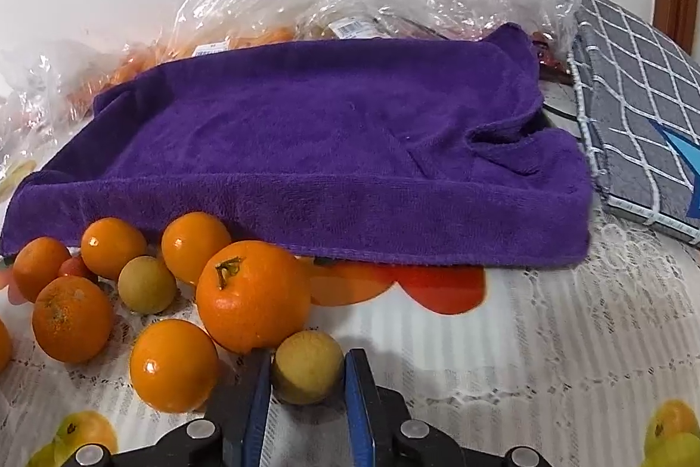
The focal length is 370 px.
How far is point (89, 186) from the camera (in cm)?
17.8
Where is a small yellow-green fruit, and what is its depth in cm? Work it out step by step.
Pixel: (307, 366)
Endpoints: (301, 405), (313, 330)
Size in pixels = √((313 − 301)² + (405 − 330)²) = 76 px
Real size ≈ 2.5 cm
Distance from the camera = focal length × real size / size in pixels = 370 × 2.5 / 76 = 12.2 cm
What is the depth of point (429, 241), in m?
0.141
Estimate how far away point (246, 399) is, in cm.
8.7
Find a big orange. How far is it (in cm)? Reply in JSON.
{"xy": [254, 294], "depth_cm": 12.0}
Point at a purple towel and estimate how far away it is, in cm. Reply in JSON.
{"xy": [330, 159], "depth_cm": 20.6}
